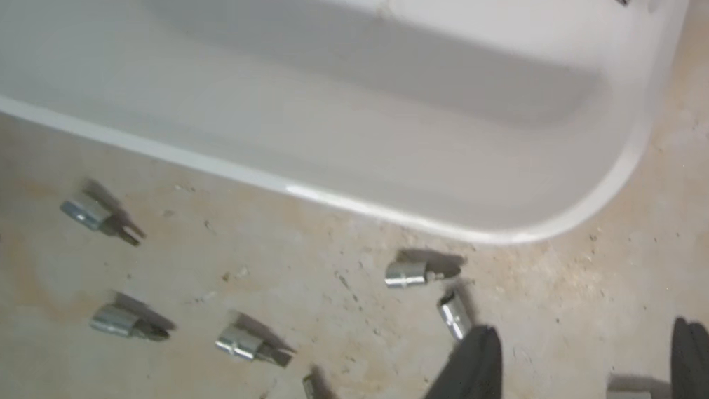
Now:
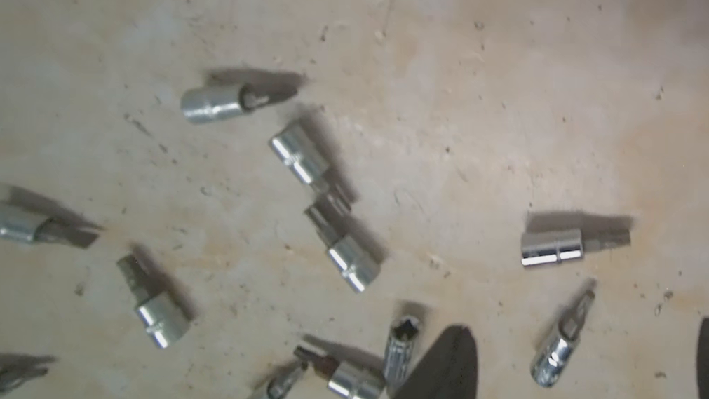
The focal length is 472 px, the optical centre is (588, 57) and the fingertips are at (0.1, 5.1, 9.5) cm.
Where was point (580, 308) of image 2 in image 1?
out of view
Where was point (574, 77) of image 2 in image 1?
[655, 279]
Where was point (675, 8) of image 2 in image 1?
out of view
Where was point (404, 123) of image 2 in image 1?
[530, 299]
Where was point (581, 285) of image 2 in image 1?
out of view
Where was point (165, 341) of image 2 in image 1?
out of view
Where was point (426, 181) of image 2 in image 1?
[538, 342]
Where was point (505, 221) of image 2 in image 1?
[592, 378]
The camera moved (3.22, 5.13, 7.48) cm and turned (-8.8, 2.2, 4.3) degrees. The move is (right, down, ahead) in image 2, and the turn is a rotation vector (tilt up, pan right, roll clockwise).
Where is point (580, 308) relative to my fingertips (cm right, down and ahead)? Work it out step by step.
In image 1: out of view, so can't triangulate
Depth by eye ≈ 17.3 cm
Right of the camera ≈ -0.3 cm
Down from the camera ≈ 8.6 cm
From the fingertips = (right, down, depth) − fingertips = (-0.3, 8.6, 17.3) − (0.1, 5.1, 9.5) = (-0.4, 3.5, 7.8) cm
Is that point where the fingertips would close? no
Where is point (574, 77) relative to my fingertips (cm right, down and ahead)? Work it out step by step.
In image 1: (655, 279)
Lens distortion: small, but non-square pixels can throw off triangulation
Depth by eye ≈ 15.1 cm
Right of the camera = (x − centre x) × depth / focal length = (574 − 588) × 15.1 / 472 = -0.4 cm
Down from the camera = (y − centre y) × depth / focal length = (77 − 57) × 15.1 / 472 = 0.6 cm
From the fingertips = (right, down, depth) − fingertips = (-0.4, 0.6, 15.1) − (0.1, 5.1, 9.5) = (-0.5, -4.5, 5.6) cm
Is that point where the fingertips would close? no
